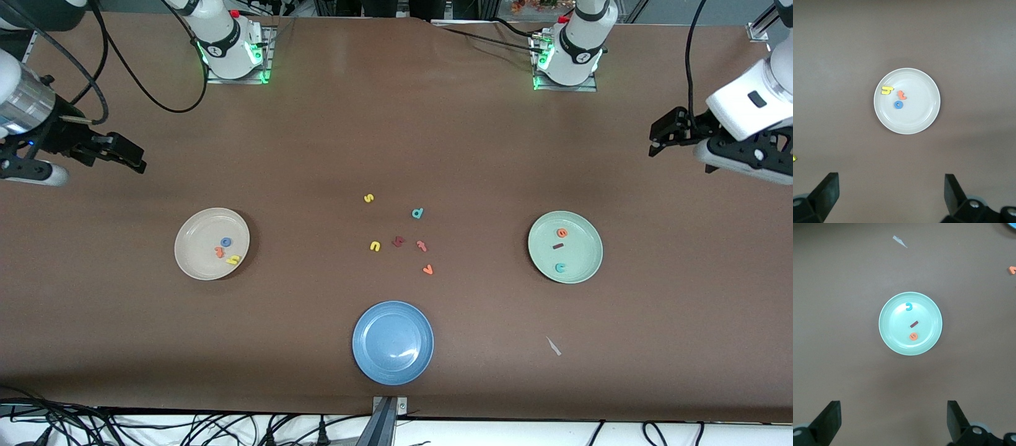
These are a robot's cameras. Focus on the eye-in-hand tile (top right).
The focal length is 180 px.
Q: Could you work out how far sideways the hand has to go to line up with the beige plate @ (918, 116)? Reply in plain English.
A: About 2.2 inches to the right.
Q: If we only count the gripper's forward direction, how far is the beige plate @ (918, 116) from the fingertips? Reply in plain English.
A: The beige plate @ (918, 116) is 15.7 inches ahead.
